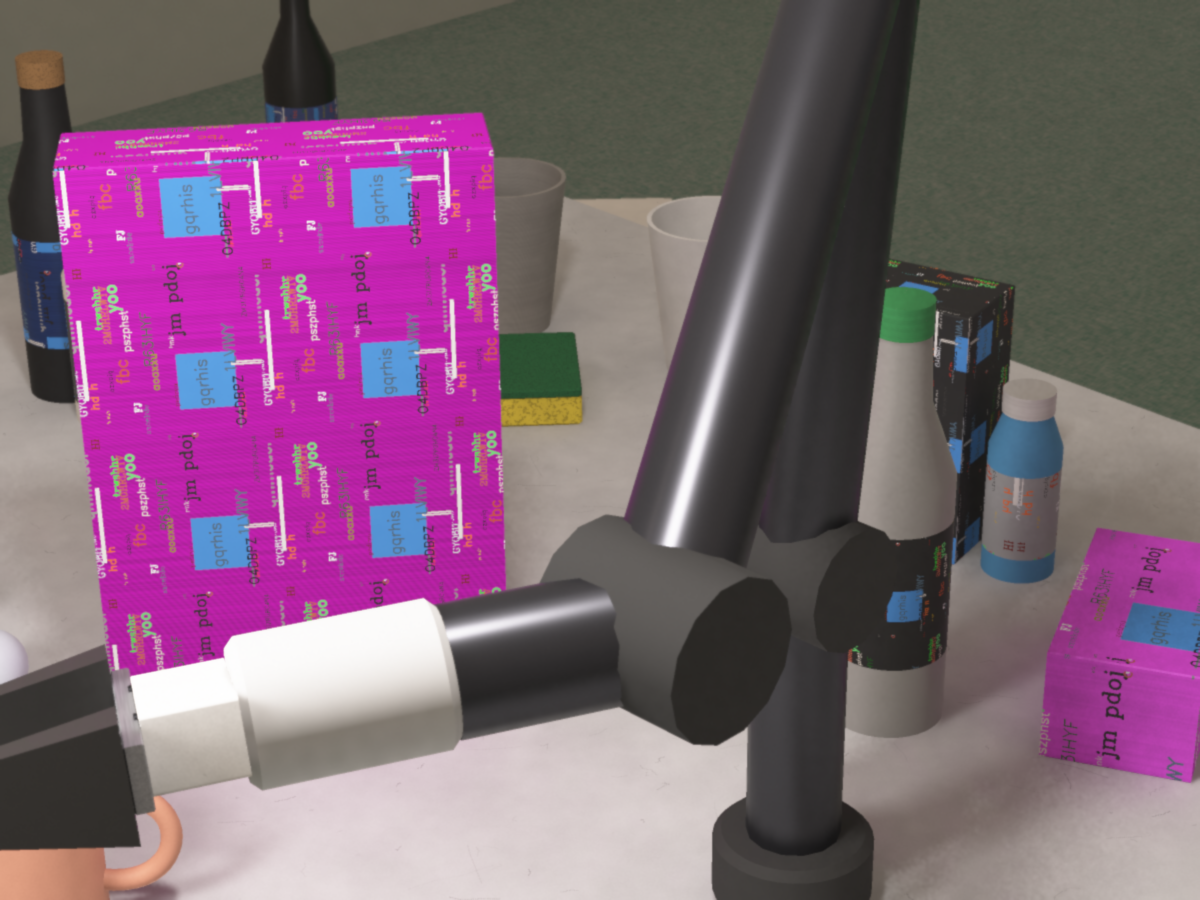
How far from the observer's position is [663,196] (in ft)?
14.78

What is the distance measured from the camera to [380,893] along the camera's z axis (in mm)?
1126

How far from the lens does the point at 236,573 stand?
121.3 cm

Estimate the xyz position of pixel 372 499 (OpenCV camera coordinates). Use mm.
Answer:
(-113, 25, 1205)

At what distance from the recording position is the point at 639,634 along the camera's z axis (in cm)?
74.1

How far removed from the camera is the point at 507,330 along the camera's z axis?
1.72 meters

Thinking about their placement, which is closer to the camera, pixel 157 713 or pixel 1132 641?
pixel 157 713

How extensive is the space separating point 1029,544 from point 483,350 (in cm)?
37.6

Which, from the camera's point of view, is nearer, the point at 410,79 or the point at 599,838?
the point at 599,838

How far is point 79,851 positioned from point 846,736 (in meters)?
0.40

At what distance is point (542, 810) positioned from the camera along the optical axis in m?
1.19

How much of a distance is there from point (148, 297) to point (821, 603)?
359 millimetres

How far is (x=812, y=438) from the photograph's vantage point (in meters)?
1.01

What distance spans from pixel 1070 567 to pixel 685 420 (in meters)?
0.67

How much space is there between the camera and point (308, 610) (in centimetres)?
122.7

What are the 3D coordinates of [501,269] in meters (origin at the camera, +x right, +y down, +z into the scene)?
(-0.069, -0.126, 1.689)

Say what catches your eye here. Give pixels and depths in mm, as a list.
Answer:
- sponge (539, 379): 1590 mm

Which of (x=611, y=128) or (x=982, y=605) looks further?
(x=611, y=128)
